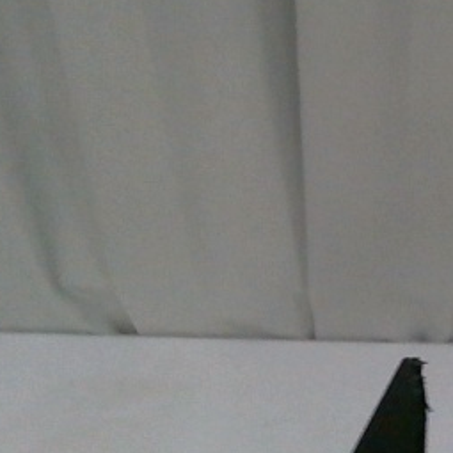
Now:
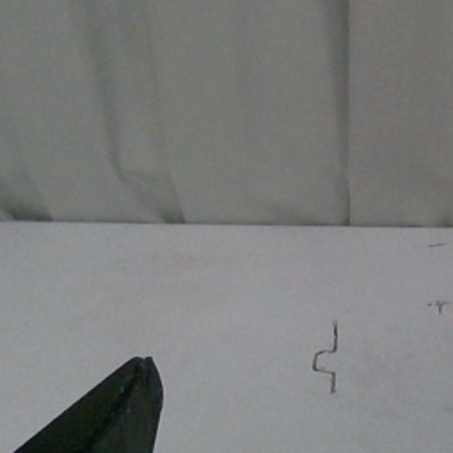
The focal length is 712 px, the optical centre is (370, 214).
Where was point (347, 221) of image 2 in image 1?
[312, 334]
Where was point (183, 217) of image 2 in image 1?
[135, 328]
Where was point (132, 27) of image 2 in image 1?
[60, 146]
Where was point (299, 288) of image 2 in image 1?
[251, 427]
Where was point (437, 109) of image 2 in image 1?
[404, 232]
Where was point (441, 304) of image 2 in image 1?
hidden
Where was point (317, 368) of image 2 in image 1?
out of view
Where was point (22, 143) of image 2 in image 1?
out of view
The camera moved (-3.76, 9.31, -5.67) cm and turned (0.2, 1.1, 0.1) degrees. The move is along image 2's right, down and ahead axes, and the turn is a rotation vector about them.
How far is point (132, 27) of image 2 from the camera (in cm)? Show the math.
Match in image 1: (60, 146)
Lens distortion: small
With the camera's turn undone = (60, 146) rotated by (-0.2, -1.1, -0.1) degrees = (44, 148)
Disparity in y = 148 - 27 = 121 px
Pixels from centre = 148 - 214 = -66 px
Depth = (focal length · move down - pixels from centre · move ahead) / disparity = (712 · 9.31 - (-66) · (-5.67)) / 121 = (6628.72 - 374.22) / 121 = 6254.5 / 121 = 51.7 cm
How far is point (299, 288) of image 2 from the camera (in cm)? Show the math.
Match in image 1: (251, 427)
Lens distortion: small
With the camera's turn undone = (251, 427) rotated by (-0.2, -1.1, -0.1) degrees = (237, 431)
Disparity in y = 431 - 288 = 143 px
Pixels from centre = 431 - 214 = 217 px
Depth = (focal length · move down - pixels from centre · move ahead) / disparity = (712 · 9.31 - 217 · (-5.67)) / 143 = (6628.72 - (-1230.39)) / 143 = 7859.11 / 143 = 55.0 cm
